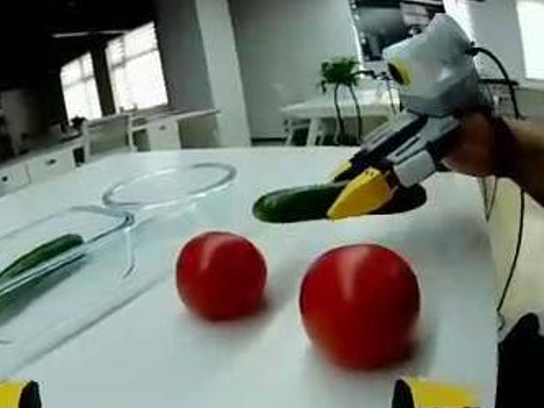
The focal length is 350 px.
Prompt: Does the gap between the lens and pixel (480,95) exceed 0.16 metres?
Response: yes

